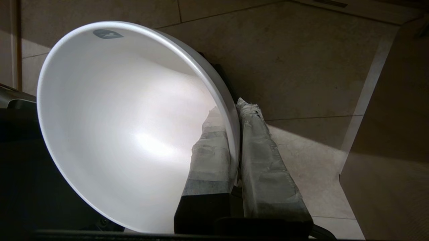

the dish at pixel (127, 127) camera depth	15.7 centimetres.
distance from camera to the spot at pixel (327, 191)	66.9 centimetres.
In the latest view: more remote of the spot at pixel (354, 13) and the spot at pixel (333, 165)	The spot at pixel (333, 165).
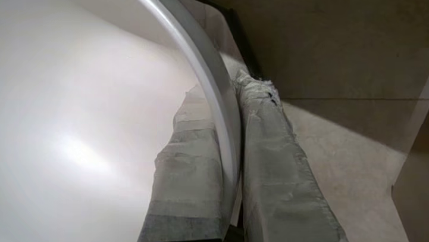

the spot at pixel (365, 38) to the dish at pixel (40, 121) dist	71.3 centimetres.
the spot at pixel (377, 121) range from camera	77.7 centimetres.
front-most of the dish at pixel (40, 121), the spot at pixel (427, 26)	The dish at pixel (40, 121).
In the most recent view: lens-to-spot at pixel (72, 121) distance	16.0 centimetres.
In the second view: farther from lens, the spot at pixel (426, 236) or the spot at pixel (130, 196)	The spot at pixel (426, 236).
